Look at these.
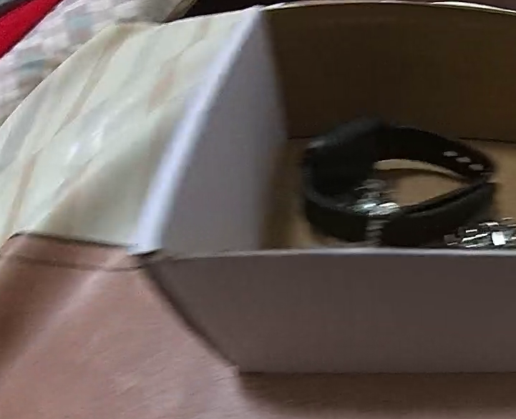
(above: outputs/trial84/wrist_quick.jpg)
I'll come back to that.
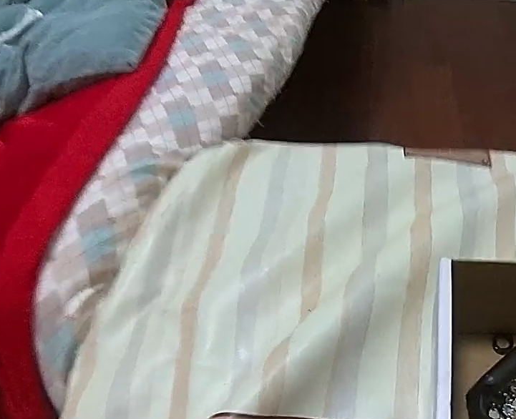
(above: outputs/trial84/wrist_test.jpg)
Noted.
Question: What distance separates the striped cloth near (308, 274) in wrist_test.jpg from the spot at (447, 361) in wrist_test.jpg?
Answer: roughly 0.139 m

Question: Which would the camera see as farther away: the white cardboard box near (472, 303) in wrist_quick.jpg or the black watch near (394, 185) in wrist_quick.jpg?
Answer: the black watch

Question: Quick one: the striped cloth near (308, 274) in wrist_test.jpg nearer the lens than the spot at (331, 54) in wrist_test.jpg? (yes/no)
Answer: yes

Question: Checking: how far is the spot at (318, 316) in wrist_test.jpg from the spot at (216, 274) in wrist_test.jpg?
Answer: roughly 0.095 m

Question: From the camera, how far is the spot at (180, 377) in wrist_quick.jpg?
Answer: roughly 0.144 m

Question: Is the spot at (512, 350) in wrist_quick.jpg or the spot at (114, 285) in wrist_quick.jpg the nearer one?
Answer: the spot at (512, 350) in wrist_quick.jpg

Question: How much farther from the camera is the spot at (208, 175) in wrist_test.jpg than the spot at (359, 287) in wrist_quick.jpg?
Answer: 0.298 m

